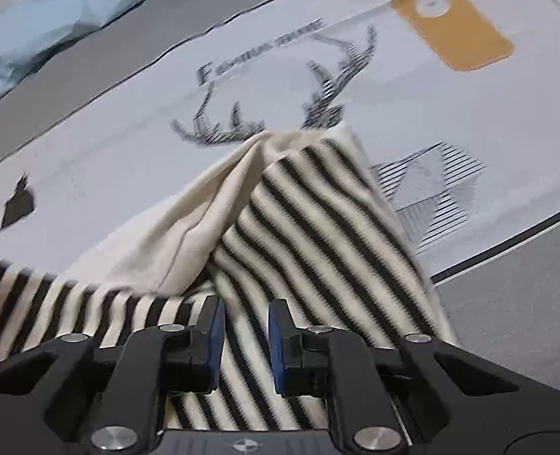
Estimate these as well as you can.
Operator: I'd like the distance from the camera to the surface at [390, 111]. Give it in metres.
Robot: The distance from the camera to the surface at [390, 111] is 0.303 m.
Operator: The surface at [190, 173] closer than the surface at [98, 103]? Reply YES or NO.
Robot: YES.
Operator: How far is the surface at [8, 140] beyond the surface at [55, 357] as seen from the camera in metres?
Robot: The distance from the camera to the surface at [8, 140] exceeds that to the surface at [55, 357] by 0.426 m.
